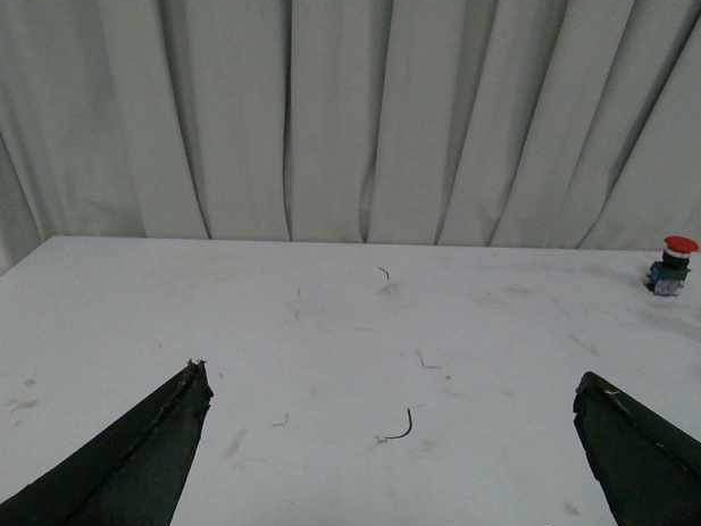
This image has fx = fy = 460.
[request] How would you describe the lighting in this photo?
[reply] Soft and fairly even
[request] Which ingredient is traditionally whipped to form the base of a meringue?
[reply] Egg whites
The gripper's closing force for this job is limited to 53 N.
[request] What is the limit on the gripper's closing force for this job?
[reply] The gripper's closing force is limited to 53 N.
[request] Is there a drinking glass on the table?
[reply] No, there is no drinking glass on the table.
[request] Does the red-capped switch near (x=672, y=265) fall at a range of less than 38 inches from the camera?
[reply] Yep
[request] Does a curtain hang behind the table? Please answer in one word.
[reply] Yes
